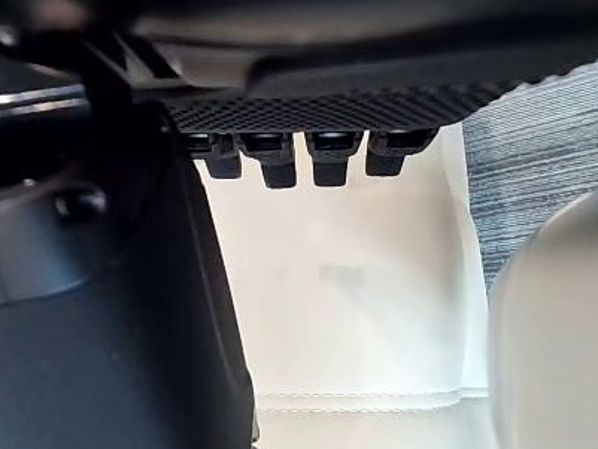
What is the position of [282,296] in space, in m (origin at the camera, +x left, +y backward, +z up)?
(0.010, -0.284, -0.046)

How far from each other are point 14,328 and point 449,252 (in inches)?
12.25

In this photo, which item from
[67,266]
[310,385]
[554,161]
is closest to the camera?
[67,266]

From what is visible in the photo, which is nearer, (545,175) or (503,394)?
(503,394)

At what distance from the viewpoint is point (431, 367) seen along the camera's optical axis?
0.275 m

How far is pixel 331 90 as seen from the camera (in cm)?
5.6

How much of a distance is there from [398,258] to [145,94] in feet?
0.807

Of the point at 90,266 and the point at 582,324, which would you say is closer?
the point at 90,266

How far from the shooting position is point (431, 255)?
301 millimetres

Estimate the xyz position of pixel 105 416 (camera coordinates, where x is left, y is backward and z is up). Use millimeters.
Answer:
(20, -44, -20)

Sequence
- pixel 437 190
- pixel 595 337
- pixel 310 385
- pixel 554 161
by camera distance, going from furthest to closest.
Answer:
pixel 554 161, pixel 437 190, pixel 310 385, pixel 595 337

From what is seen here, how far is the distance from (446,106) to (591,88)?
0.661 meters

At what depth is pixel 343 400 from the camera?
0.258m

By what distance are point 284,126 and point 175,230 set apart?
0.035 m

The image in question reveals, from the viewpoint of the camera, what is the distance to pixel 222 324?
0.201 ft

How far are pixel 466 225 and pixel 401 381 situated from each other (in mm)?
152

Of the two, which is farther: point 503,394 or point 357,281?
point 357,281

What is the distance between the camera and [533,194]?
0.608 m

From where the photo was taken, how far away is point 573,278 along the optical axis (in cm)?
14.6

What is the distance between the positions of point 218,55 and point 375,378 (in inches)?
9.60

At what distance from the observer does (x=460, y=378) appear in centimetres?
29.6

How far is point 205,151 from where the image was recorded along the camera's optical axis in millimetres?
96

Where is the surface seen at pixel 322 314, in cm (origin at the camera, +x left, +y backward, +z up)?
(-1.5, -27.3, -5.5)
